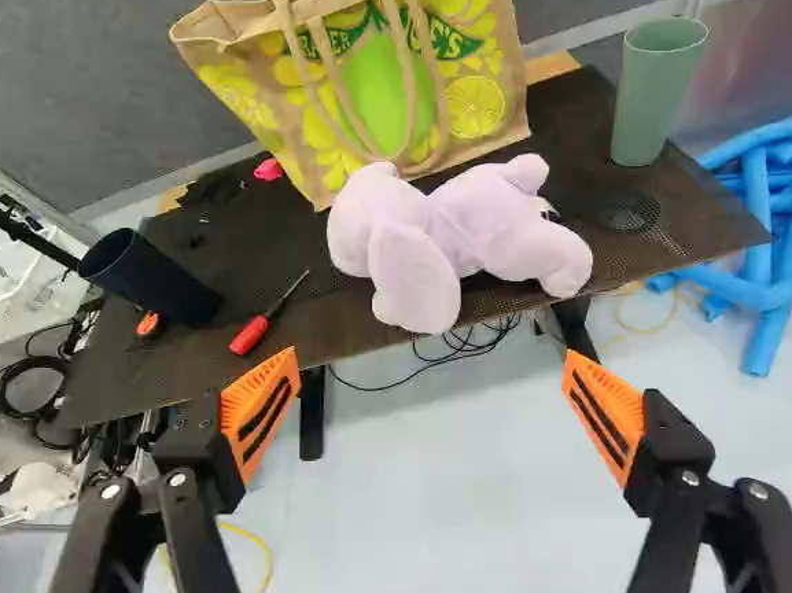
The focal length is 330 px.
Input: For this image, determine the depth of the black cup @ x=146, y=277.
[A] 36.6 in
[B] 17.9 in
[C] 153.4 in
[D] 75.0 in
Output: [B] 17.9 in
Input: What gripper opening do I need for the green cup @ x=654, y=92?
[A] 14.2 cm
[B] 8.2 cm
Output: [B] 8.2 cm
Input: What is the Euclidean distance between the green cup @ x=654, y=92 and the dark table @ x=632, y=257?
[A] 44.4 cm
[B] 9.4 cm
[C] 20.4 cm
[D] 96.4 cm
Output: [C] 20.4 cm
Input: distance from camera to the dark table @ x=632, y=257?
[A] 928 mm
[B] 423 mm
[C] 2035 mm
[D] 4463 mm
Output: [B] 423 mm
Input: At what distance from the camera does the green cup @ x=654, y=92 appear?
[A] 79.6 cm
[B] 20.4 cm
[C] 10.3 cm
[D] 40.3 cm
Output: [D] 40.3 cm
